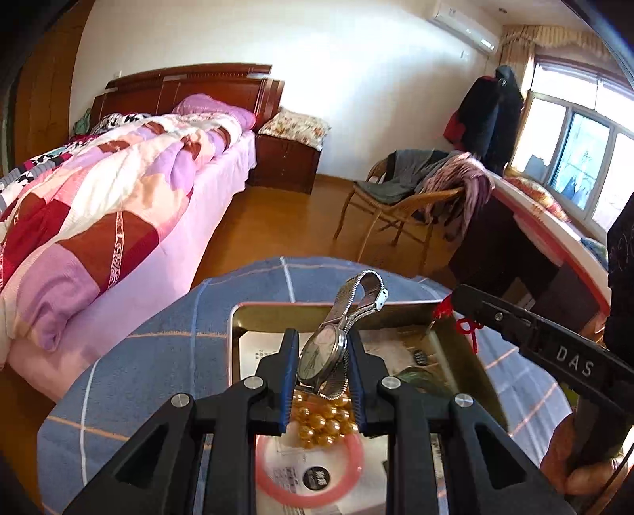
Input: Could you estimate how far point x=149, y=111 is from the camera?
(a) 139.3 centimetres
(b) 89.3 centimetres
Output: a
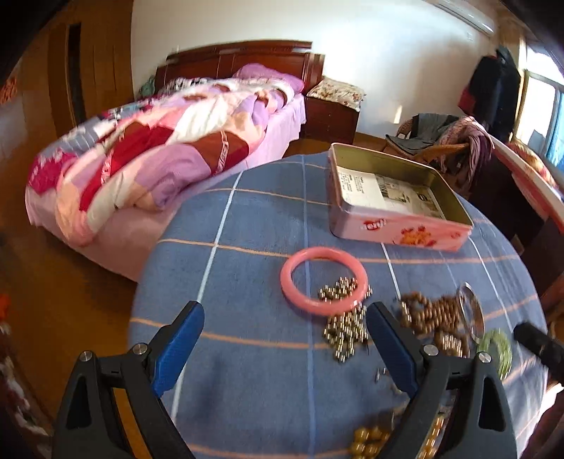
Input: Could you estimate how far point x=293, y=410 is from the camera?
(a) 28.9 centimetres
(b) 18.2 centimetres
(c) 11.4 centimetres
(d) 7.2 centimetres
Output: c
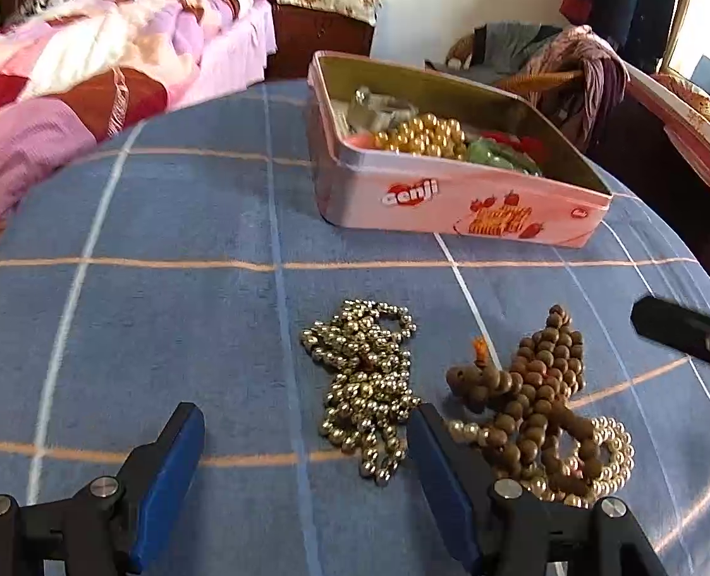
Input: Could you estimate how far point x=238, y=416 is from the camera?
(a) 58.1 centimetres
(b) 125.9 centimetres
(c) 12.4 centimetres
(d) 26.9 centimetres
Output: c
